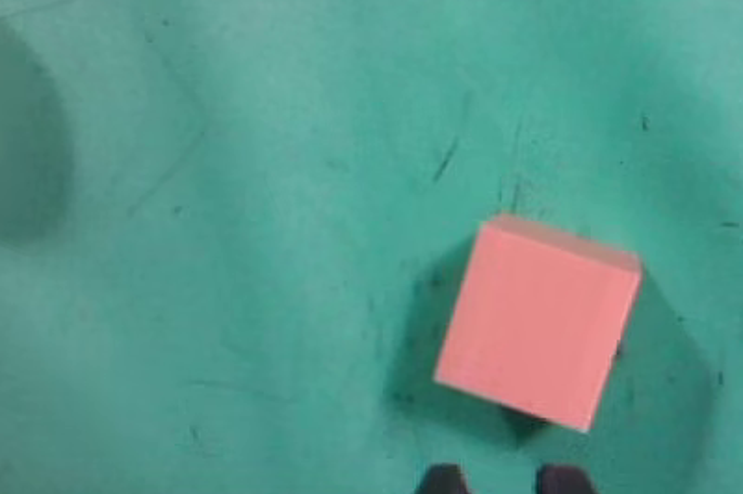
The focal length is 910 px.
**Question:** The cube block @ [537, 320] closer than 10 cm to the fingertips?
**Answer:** Yes

